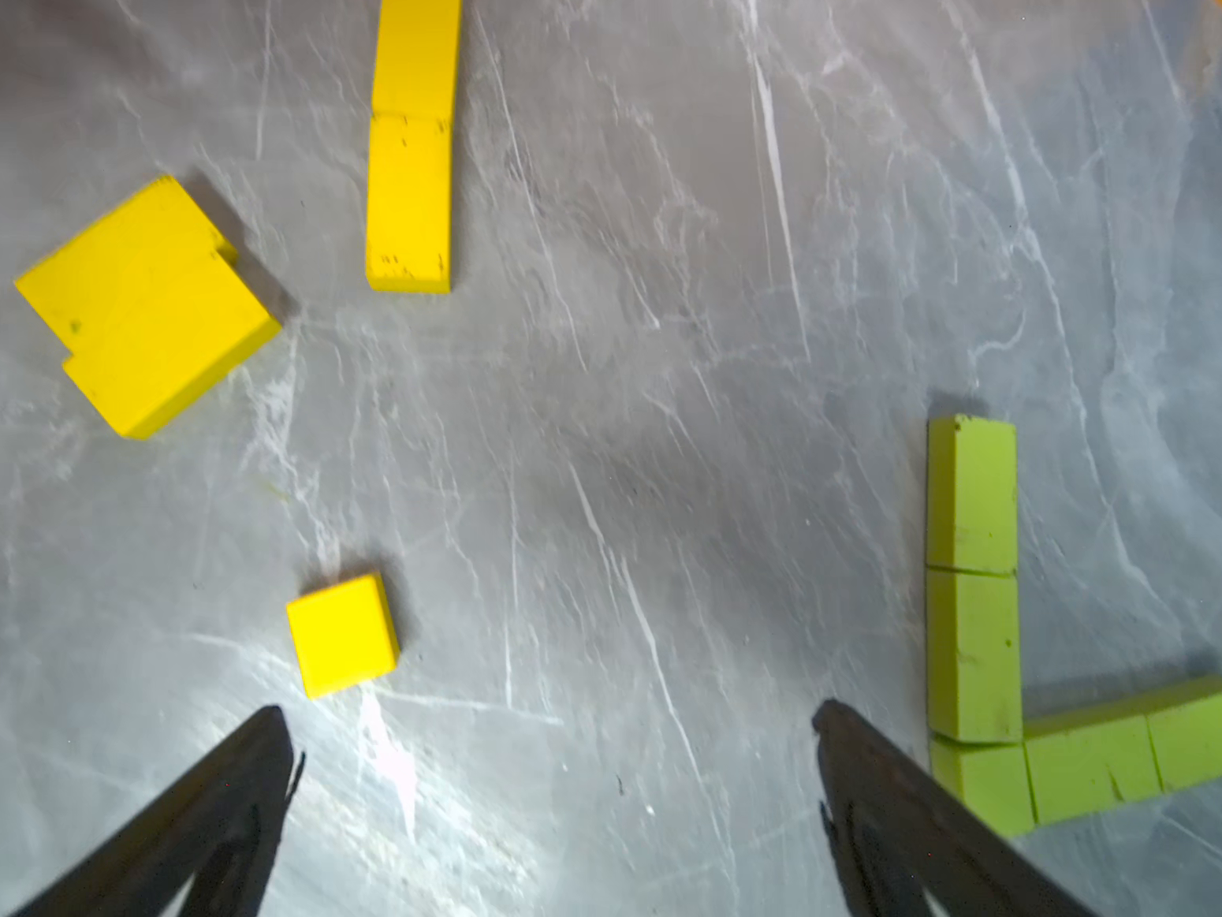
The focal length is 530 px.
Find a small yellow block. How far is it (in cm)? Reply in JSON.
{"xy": [337, 619], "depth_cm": 17.9}
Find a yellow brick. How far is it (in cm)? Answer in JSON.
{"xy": [80, 288], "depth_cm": 17.9}
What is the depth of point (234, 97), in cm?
21.1
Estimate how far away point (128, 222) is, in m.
0.184
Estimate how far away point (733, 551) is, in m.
0.220
